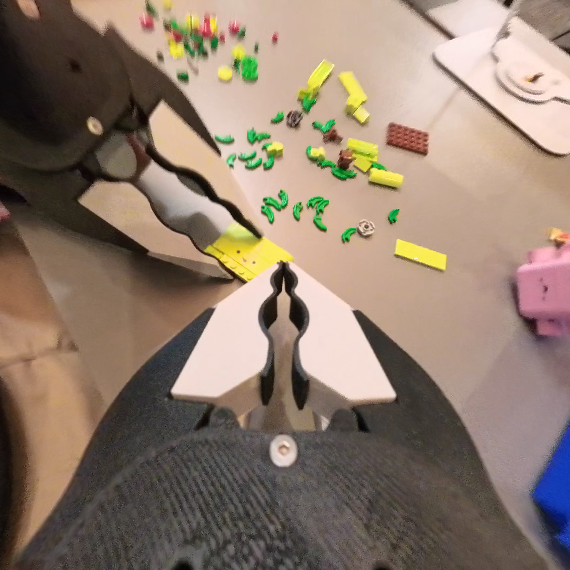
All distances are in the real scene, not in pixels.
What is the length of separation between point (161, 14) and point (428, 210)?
0.399 metres

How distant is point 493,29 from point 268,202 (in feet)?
1.609

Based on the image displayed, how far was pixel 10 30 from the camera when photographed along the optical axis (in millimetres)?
98

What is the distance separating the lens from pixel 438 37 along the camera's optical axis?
0.354m

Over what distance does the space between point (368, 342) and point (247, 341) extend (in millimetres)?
41

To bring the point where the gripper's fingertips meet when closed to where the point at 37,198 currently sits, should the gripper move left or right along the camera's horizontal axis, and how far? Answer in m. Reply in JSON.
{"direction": "left", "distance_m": 0.120}

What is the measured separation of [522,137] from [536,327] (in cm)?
25.5

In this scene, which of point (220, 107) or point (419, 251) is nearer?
point (419, 251)

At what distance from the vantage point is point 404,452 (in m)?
0.050

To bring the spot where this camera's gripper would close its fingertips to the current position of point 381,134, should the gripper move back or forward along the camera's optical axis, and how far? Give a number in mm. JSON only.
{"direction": "forward", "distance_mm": 121}

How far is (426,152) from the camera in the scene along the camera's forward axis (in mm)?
267

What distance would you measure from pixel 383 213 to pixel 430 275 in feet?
0.242

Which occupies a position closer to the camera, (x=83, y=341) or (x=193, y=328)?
(x=193, y=328)

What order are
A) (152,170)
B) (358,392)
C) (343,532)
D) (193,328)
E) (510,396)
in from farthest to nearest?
(152,170) > (510,396) > (193,328) > (358,392) > (343,532)

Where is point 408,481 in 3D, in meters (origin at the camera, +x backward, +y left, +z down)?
(-0.045, -0.024, 0.037)

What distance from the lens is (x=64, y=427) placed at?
183 millimetres

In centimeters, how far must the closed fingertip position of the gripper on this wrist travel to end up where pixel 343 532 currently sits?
12.6

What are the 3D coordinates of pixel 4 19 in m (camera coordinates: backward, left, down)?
(-0.096, 0.113, -0.107)

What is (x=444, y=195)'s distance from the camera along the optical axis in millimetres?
255

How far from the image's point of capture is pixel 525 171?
280mm

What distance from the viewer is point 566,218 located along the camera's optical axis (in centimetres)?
26.3

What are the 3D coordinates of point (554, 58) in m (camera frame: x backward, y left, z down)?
(-0.371, -0.419, -0.351)

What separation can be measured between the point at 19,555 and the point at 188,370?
215mm

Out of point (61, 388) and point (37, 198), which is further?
point (61, 388)

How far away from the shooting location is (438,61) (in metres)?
0.328

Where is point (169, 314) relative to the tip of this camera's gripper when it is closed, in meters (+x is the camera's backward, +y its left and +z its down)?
(-0.029, 0.088, 0.037)

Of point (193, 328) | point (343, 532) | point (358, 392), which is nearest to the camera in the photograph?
point (343, 532)
